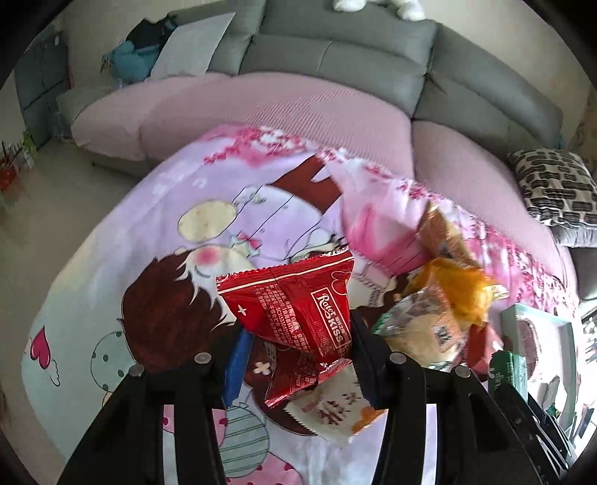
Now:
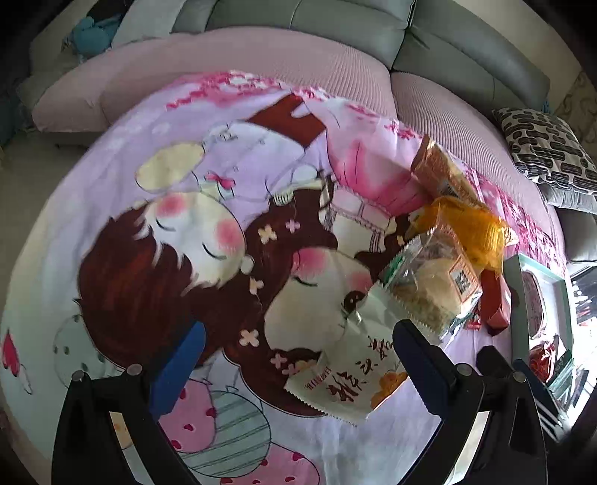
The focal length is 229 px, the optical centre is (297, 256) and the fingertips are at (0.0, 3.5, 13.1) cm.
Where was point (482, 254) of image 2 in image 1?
[469, 310]
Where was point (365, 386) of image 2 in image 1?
[348, 414]
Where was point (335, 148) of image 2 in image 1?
[349, 212]
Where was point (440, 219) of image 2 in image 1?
[431, 280]
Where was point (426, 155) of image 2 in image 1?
[428, 218]
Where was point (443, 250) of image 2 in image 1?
[429, 308]
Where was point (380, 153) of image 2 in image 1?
[389, 215]
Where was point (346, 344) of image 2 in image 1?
[337, 379]
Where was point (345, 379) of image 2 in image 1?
[333, 407]
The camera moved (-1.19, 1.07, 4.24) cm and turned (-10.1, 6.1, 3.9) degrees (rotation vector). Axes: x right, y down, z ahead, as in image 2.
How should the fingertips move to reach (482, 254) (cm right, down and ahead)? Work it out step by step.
In image 1: (469, 310)
Lens distortion: too large to triangulate
Depth ≈ 15.0 cm
Right of the camera ≈ 16.0 cm
Down from the camera ≈ -0.1 cm
Offset = (right, down, depth) − fingertips = (16.0, -0.1, 15.0) − (0.0, 3.5, 13.1) = (16.0, -3.6, 1.9) cm
If I closed now, would that point be between the fingertips? no
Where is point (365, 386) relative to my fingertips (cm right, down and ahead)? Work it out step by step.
In image 1: (348, 414)
Lens distortion: too large to triangulate
Depth ≈ 12.1 cm
Right of the camera ≈ 4.2 cm
Down from the camera ≈ 8.1 cm
Offset = (right, down, depth) − fingertips = (4.2, 8.1, 12.1) − (0.0, 3.5, 13.1) = (4.2, 4.6, -1.0) cm
If I closed now, would that point be between the fingertips? no
